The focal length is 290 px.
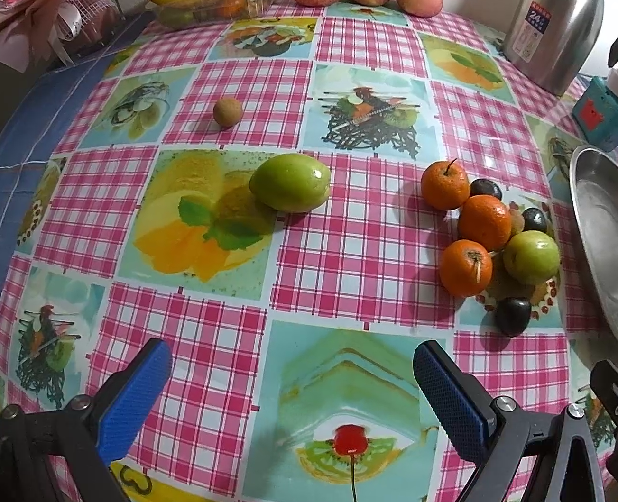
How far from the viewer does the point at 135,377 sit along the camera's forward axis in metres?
0.075

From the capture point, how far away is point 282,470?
137mm

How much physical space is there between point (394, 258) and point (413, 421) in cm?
10.7

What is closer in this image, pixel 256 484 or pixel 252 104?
pixel 256 484

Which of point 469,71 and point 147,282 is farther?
point 469,71

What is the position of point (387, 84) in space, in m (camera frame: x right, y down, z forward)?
(0.080, -0.164, 0.247)

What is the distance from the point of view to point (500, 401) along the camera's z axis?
0.212ft

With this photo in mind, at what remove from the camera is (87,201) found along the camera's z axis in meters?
0.208

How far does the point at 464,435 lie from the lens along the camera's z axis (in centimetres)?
6.6

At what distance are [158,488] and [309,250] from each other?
198 mm

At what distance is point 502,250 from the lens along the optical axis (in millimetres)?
190

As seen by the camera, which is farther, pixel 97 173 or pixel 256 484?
pixel 97 173

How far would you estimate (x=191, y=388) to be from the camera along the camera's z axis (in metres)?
0.155

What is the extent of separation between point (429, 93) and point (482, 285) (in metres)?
0.201

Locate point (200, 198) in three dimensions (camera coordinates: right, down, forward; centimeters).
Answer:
(-8.0, -3.9, 20.5)

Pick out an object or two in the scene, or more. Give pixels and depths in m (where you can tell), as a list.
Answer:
- small brown fruit (226,111): 0.210 m
- steel kettle (565,12)
- steel plate (617,281)
- green fruit (530,256): 0.155 m
- bouquet (34,2)

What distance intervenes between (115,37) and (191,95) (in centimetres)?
32.4

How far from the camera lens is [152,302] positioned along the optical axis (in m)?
0.177
